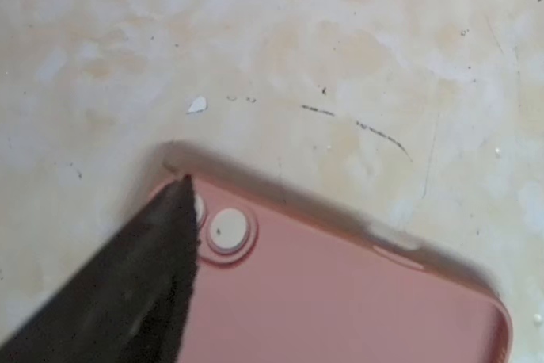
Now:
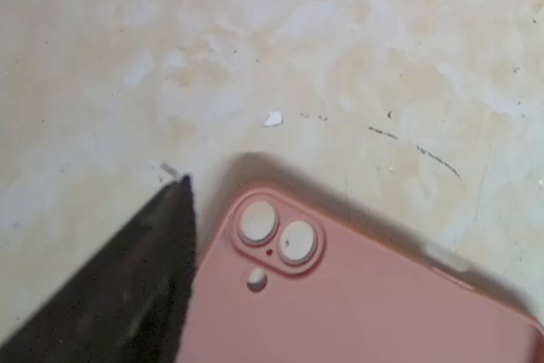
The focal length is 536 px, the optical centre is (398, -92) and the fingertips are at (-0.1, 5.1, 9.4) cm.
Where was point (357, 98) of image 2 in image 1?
[288, 76]
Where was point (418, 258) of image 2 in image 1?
[362, 240]
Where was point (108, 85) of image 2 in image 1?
[19, 83]
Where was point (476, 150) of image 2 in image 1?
[422, 121]
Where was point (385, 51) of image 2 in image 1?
[316, 24]
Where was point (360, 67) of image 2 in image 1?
[290, 44]
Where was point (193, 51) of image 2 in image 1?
[107, 41]
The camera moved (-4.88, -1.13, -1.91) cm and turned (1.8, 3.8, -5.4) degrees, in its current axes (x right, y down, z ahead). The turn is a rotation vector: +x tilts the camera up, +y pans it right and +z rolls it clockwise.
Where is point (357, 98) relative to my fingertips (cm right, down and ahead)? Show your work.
Same point in image 1: (288, 76)
Lens distortion: small
Without the rotation = (288, 76) rotated by (-1.8, -3.8, 5.4) degrees = (232, 85)
Disparity in x = 232 - 357 = -125 px
Pixels from centre = 232 - 398 = -166 px
Depth = (focal length * move right - pixels from centre * move ahead) / disparity = (536 * (-4.88) - (-166) * (-1.91)) / (-125) = (-2615.68 - 317.06) / (-125) = -2932.74 / (-125) = 23.5 cm
Right of the camera ~ -1.8 cm
Down from the camera ~ 7.8 cm
Offset = (right, down, depth) - fingertips = (-1.8, 7.8, 23.5) - (-0.1, 5.1, 9.4) = (-1.7, 2.7, 14.1) cm
Between the fingers? no
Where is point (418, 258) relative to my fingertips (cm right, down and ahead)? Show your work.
Same point in image 1: (362, 240)
Lens distortion: small
Without the rotation = (362, 240) rotated by (-1.8, -3.8, 5.4) degrees = (292, 260)
Disparity in x = 292 - 418 = -126 px
Pixels from centre = 292 - 398 = -106 px
Depth = (focal length * move right - pixels from centre * move ahead) / disparity = (536 * (-4.88) - (-106) * (-1.91)) / (-126) = (-2615.68 - 202.46) / (-126) = -2818.14 / (-126) = 22.4 cm
Right of the camera ~ 0.8 cm
Down from the camera ~ 13.7 cm
Offset = (right, down, depth) - fingertips = (0.8, 13.7, 22.4) - (-0.1, 5.1, 9.4) = (0.9, 8.6, 13.0) cm
Between the fingers? no
